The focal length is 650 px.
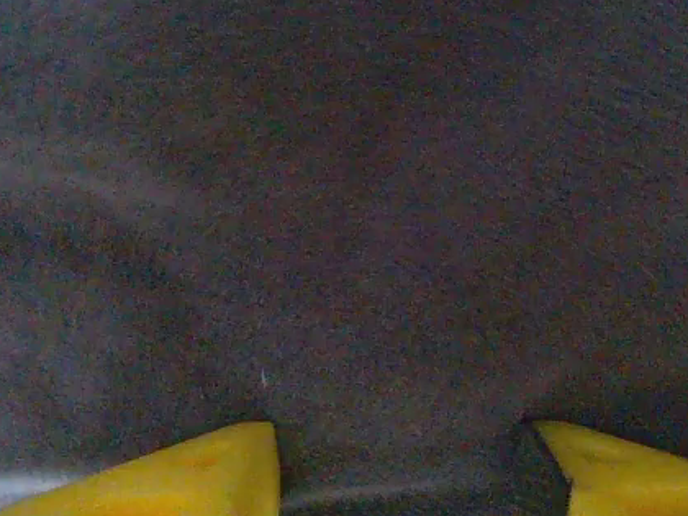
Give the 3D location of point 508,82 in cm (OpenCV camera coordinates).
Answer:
(1.7, -1.8, 6.3)

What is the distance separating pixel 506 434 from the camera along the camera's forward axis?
91 millimetres

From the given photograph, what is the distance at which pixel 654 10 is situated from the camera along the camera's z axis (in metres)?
0.06

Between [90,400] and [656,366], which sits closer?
[656,366]

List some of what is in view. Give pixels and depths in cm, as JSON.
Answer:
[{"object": "cloth", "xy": [395, 225], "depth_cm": 7.7}]

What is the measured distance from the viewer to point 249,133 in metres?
0.07

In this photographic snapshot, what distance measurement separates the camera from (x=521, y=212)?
0.237 ft

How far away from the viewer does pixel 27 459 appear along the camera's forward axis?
0.371ft

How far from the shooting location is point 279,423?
98mm

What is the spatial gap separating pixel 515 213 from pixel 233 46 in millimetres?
36

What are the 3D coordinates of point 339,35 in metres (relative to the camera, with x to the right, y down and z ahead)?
(0.000, -0.023, 0.064)

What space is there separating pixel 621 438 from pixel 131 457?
0.07m

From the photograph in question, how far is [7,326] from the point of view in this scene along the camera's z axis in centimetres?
10.1

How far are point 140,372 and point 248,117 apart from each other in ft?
0.16

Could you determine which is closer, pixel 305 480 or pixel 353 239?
pixel 353 239

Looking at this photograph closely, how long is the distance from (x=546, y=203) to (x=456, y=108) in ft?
0.05

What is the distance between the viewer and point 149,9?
2.64 inches
